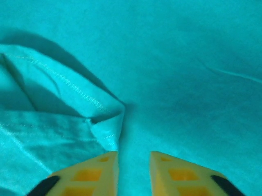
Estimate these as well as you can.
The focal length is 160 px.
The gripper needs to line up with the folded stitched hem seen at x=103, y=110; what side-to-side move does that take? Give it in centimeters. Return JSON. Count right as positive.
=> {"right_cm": -2.6}
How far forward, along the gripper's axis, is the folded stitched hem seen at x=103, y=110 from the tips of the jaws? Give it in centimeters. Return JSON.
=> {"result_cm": 5.1}
